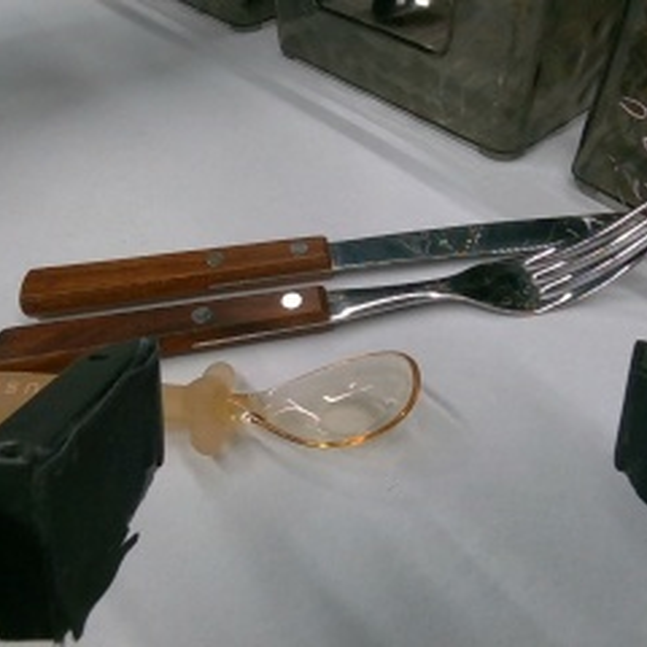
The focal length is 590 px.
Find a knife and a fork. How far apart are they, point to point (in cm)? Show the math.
Knife: at (165, 276), depth ~ 18.1 cm
Fork: at (516, 287), depth ~ 17.9 cm
Gap across the image ~ 10.8 cm
Depth gap = 18.1 - 17.9 = 0.2 cm
Distance = sqrt(gap across the image**2 + depth gap**2) = sqrt(10.8**2 + 0.2**2) = 10.8 cm
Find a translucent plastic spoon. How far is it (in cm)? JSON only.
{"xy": [332, 408], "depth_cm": 15.6}
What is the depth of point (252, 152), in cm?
24.2
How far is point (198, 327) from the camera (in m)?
0.168
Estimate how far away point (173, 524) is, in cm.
13.9
